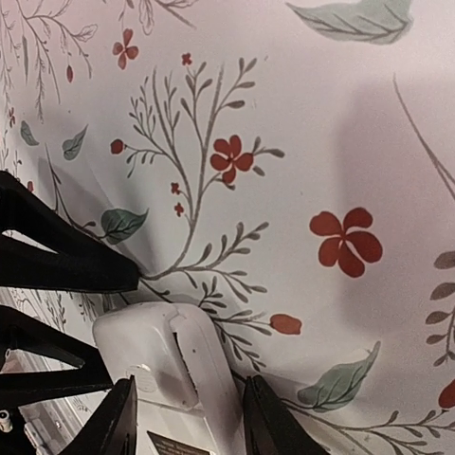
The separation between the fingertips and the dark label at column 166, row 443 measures 3.6 centimetres.
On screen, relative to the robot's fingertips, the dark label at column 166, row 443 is lower.
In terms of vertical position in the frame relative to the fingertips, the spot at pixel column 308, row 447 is further down.
